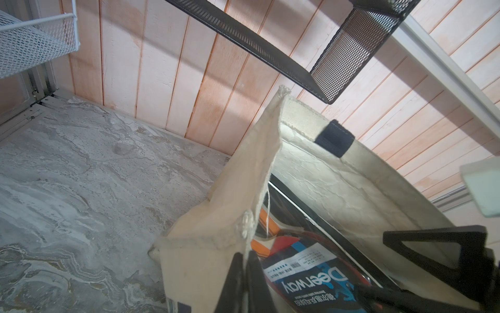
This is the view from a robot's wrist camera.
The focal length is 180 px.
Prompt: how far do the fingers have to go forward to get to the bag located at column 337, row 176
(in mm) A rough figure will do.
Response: The bag is 94mm ahead.

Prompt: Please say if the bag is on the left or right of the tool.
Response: Going by the photo, right.

